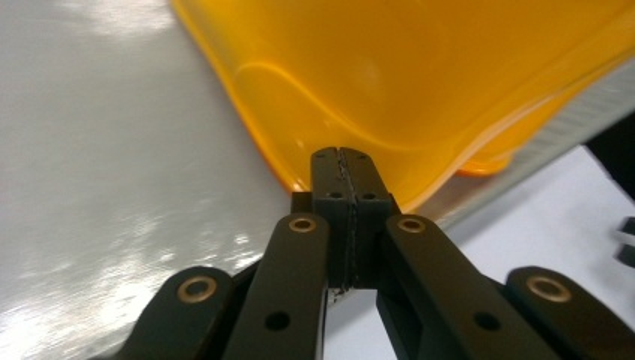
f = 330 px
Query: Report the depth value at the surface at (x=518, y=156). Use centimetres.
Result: 17.4
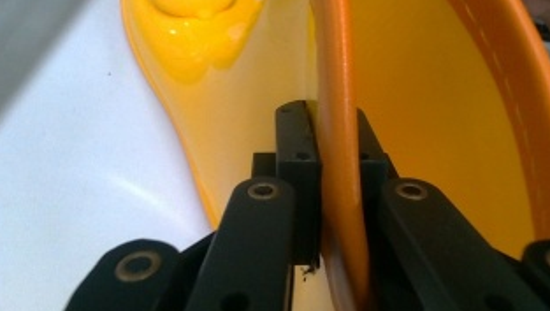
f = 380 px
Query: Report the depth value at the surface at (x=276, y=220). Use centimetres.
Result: 7.0
